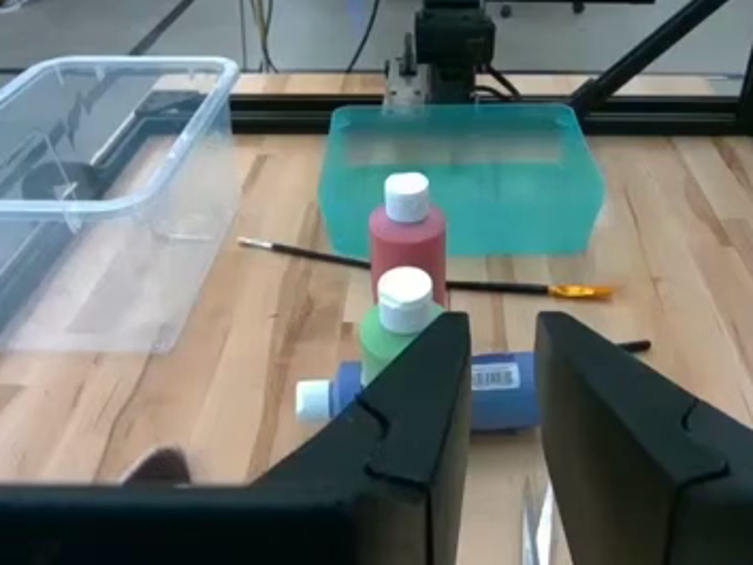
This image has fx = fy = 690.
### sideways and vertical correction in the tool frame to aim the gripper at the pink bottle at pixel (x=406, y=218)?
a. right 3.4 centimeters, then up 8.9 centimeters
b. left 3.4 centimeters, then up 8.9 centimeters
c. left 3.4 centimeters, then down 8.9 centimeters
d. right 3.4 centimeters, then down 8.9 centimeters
c. left 3.4 centimeters, then down 8.9 centimeters

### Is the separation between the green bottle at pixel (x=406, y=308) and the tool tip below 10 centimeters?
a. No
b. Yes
a. No

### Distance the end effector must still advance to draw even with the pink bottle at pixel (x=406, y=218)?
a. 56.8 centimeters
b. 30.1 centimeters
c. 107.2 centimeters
b. 30.1 centimeters

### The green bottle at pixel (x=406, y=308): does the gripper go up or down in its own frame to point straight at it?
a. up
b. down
b. down

